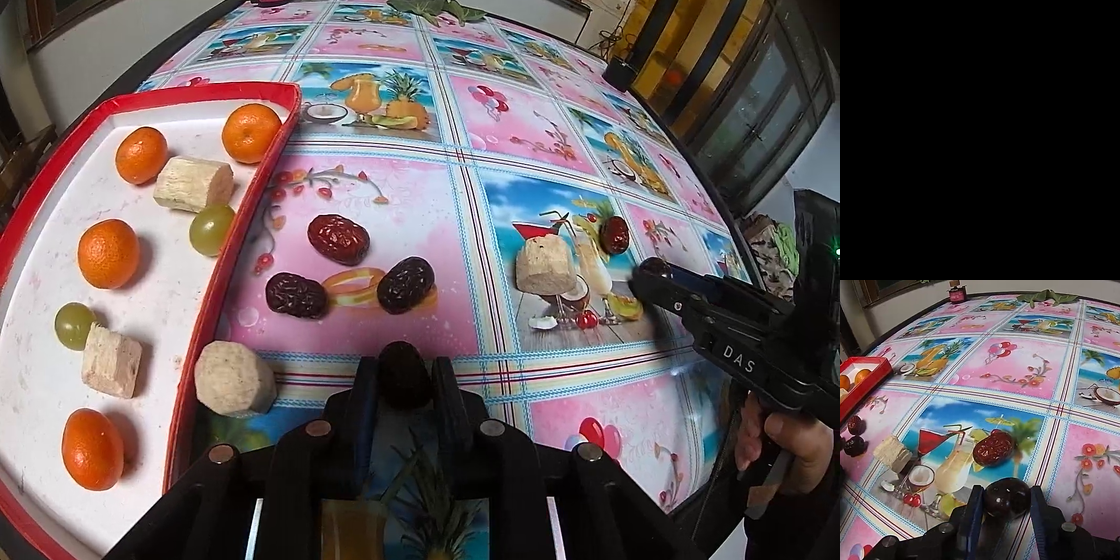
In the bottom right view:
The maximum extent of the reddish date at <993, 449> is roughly 32 mm.
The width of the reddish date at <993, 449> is 23 mm.
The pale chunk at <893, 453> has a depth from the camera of 132 mm.
